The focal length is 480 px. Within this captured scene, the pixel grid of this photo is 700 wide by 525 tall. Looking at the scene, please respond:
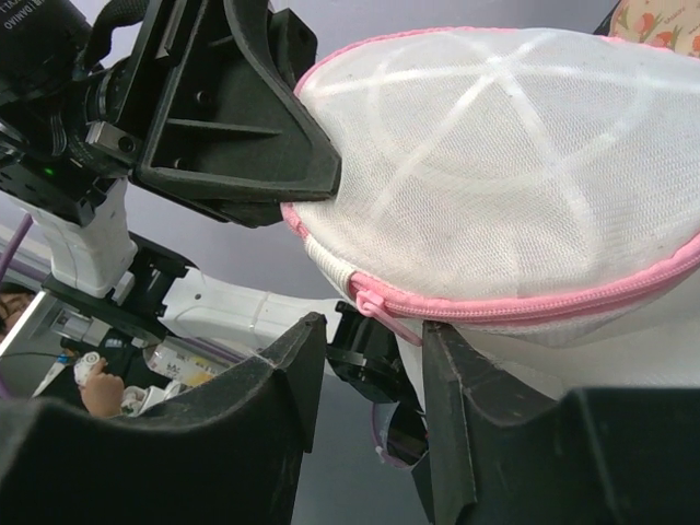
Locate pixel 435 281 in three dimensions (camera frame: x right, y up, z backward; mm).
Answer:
(24, -5, -130)

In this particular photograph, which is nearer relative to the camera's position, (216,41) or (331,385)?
(216,41)

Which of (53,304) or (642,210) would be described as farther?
(53,304)

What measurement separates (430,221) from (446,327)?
0.03m

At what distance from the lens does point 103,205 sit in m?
0.36

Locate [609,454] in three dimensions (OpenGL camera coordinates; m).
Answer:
(0.017, -0.013, -0.030)

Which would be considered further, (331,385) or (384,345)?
(331,385)

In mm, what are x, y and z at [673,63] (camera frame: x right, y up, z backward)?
(100, 61, -137)

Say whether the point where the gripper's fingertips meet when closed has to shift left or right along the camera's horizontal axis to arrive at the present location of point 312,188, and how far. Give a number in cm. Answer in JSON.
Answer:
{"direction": "left", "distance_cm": 1.9}

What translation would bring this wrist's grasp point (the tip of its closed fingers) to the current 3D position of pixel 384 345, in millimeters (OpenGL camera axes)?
(26, -57, -285)

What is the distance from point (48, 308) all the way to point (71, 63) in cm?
73.4

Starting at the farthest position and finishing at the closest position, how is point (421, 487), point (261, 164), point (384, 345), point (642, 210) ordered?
1. point (421, 487)
2. point (384, 345)
3. point (261, 164)
4. point (642, 210)

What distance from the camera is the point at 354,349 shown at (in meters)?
0.43

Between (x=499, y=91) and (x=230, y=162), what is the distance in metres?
0.10

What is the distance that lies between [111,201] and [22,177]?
0.262ft

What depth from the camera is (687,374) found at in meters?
0.14

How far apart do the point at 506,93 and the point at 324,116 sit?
62 millimetres

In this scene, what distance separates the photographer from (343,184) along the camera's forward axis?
15.2cm

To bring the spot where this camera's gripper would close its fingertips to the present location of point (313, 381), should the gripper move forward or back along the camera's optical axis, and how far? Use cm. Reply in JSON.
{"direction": "back", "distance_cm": 2.4}

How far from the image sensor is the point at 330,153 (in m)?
0.15

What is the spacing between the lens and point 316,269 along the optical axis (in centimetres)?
75.8

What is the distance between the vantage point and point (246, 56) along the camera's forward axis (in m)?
0.18

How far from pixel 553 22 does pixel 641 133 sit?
65.4 cm

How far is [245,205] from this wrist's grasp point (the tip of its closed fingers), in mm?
81

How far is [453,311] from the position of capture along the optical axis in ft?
0.41

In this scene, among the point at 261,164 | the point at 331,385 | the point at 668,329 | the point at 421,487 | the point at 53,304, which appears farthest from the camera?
the point at 53,304

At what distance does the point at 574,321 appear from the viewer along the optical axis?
0.12 meters
